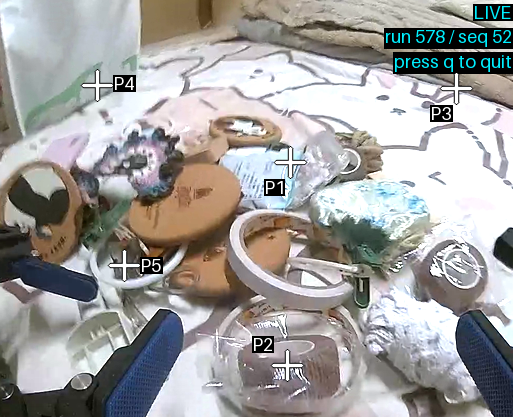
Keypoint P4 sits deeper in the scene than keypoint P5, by 29 cm.
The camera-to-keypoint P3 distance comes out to 59 cm.
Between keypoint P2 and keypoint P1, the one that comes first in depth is keypoint P2.
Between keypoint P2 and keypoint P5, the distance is 15 cm.
